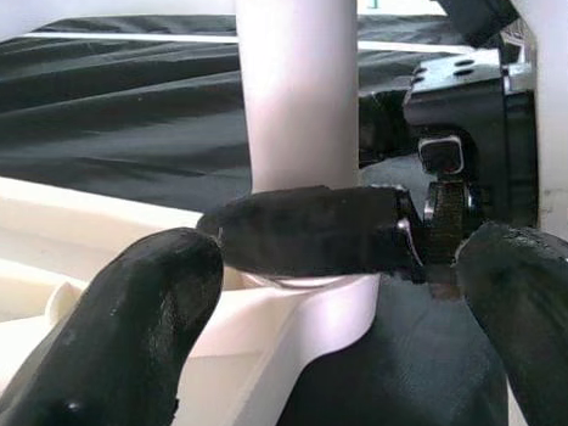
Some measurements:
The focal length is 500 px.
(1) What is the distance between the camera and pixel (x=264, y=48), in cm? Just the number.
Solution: 14.9
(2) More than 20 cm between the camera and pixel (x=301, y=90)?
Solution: Nope
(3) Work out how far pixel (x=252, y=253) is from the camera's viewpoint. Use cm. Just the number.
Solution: 14.6
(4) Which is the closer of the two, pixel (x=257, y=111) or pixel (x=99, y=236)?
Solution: pixel (x=257, y=111)
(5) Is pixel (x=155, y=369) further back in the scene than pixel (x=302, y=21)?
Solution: Nope
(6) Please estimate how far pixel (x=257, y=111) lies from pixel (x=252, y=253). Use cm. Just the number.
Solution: 4.6
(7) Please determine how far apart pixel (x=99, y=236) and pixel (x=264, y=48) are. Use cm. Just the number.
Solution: 11.8
